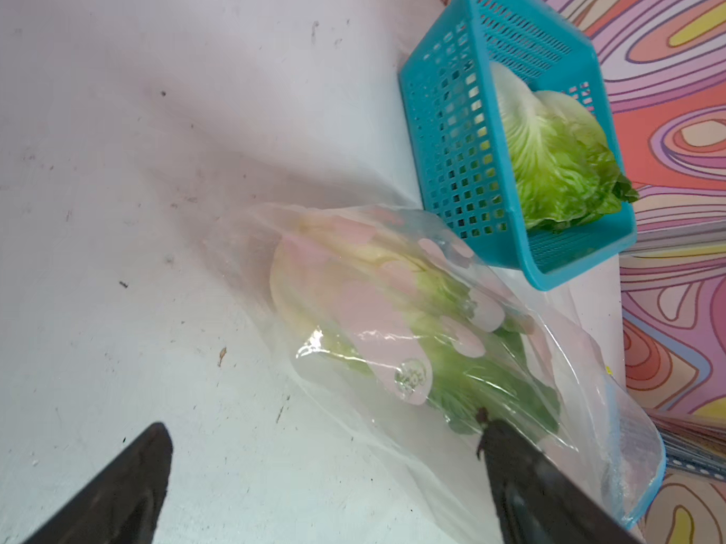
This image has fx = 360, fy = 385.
If a hook dragged the blue basket seen at column 495, row 25 horizontally until it reached the nearer side edge of the picture, would it move right or left?
Answer: right
To move the blue basket seen at column 495, row 25 to the centre of the picture, should it be slid right or left?
Answer: left
